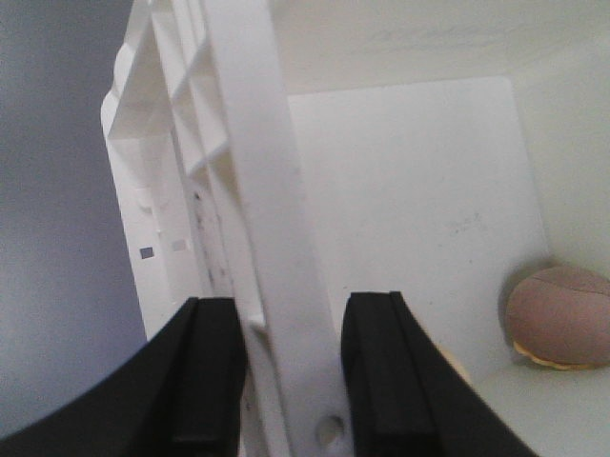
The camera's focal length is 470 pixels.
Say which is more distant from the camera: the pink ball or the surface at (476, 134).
The surface at (476, 134)
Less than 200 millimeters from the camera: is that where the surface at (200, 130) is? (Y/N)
Y
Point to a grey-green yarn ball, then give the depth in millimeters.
No grey-green yarn ball in view, so I can't say.
